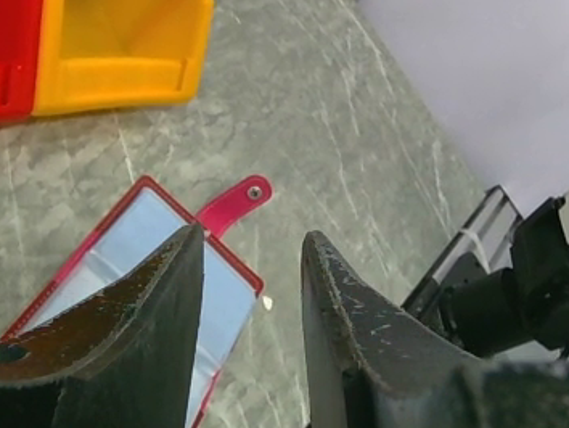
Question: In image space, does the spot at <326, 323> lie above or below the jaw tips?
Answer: Below.

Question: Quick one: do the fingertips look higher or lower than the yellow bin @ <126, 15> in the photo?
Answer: Lower.

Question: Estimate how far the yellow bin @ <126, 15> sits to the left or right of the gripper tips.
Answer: Left: 9.8 centimeters.

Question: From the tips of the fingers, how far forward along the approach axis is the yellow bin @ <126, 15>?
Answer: 26.5 centimeters.

